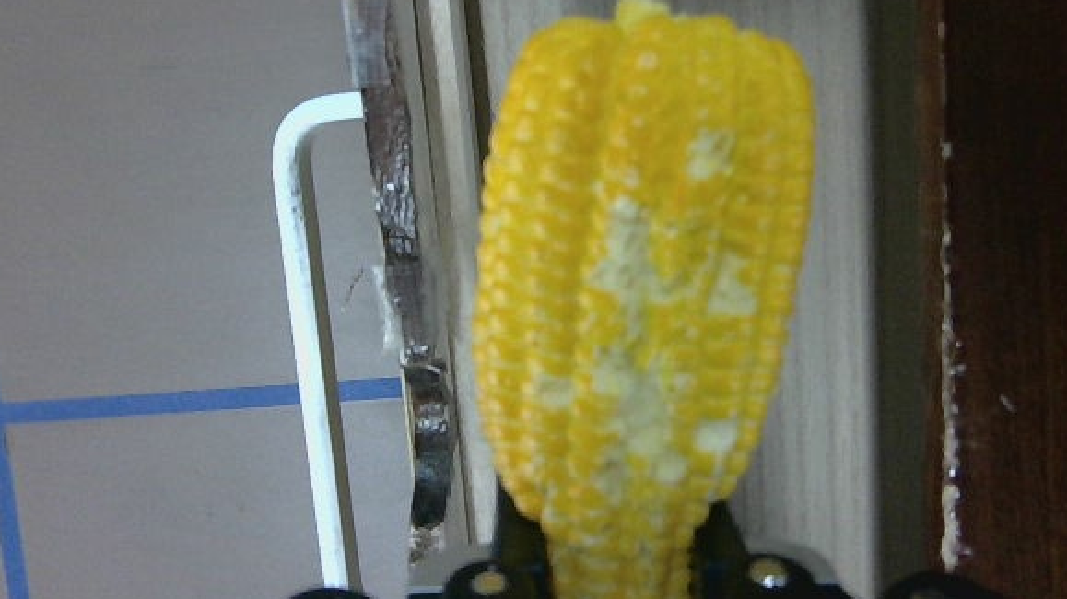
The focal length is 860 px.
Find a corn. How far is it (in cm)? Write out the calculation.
Pixel: (651, 159)
Opposite edges: (476, 308), (785, 332)
Span in the image = √((785 − 476)² + (332 − 308)²) = 310 px
Physical span ≈ 4.5 cm
Depth = focal length × physical span ÷ span in the image = 860 × 4.5 ÷ 310 = 12.5 cm
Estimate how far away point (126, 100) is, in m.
0.387
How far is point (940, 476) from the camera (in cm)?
19.2
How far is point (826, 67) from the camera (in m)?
0.260
